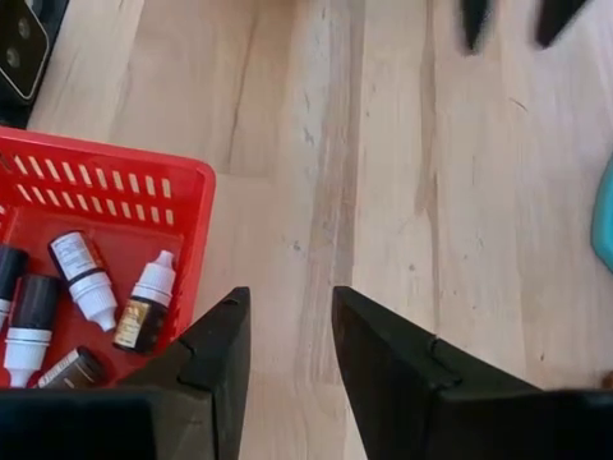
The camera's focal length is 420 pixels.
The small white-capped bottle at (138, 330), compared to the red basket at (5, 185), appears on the right side in the image.
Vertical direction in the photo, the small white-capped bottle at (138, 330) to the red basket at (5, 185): up.
